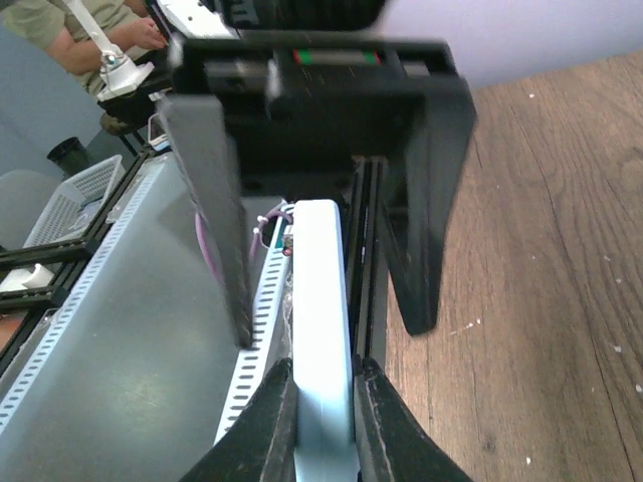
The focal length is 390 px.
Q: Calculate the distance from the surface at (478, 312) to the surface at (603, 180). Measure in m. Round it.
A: 0.21 m.
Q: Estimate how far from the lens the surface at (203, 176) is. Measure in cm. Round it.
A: 12 cm.
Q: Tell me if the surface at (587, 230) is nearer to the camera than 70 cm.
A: Yes.
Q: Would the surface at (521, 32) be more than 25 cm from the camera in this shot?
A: Yes.
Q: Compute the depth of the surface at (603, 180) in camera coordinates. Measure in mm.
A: 430 mm.
